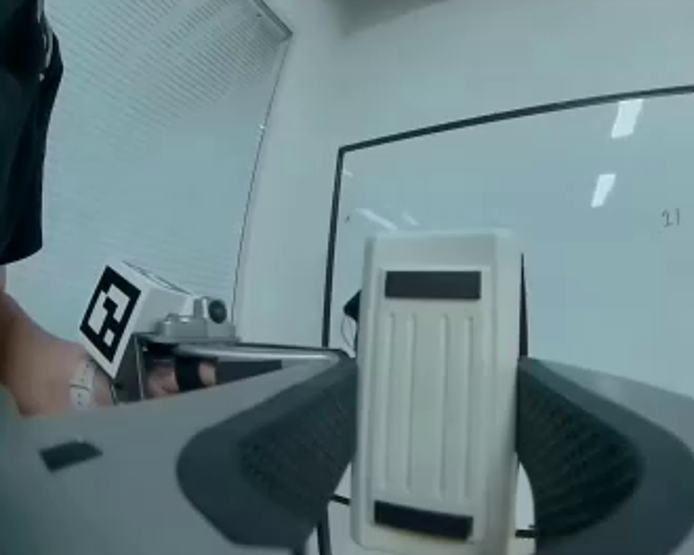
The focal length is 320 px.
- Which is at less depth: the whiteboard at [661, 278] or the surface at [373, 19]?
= whiteboard at [661, 278]
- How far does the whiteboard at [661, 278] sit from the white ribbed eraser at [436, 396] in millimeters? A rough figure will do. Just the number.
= 623
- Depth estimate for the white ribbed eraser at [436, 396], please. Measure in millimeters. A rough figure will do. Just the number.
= 94
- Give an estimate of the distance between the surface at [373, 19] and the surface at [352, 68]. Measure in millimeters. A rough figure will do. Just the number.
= 338
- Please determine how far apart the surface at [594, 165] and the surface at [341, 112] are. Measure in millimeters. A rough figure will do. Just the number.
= 1119
